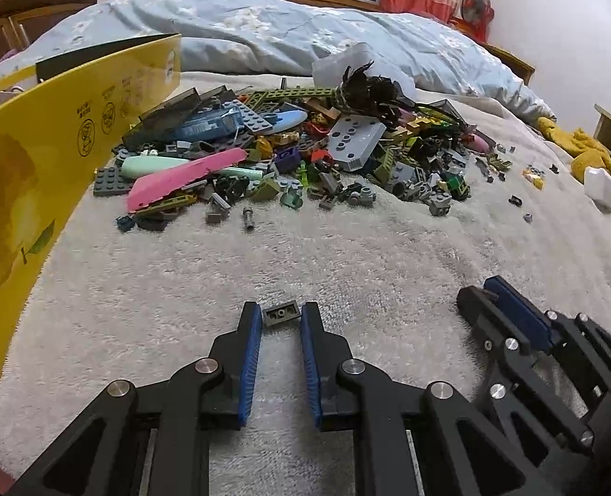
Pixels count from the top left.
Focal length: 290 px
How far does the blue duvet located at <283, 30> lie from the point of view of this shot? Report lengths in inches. approximately 19.8 inches
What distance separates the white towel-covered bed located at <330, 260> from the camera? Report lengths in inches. approximately 5.8 inches
